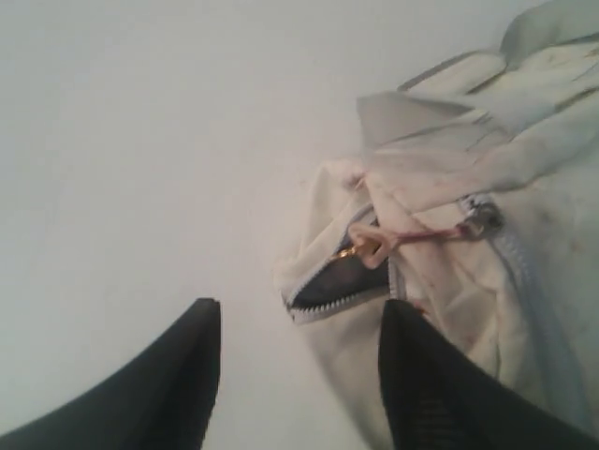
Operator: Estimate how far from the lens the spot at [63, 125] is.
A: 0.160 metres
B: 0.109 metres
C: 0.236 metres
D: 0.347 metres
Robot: D
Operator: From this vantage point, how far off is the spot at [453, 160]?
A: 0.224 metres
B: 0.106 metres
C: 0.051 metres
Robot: A
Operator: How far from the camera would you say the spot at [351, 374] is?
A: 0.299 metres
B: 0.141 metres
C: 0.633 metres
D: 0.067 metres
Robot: A
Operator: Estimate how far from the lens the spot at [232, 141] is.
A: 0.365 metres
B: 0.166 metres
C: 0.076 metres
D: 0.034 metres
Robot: A
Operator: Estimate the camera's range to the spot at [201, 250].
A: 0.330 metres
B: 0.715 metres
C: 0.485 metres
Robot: A
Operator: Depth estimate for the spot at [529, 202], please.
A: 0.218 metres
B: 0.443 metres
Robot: A
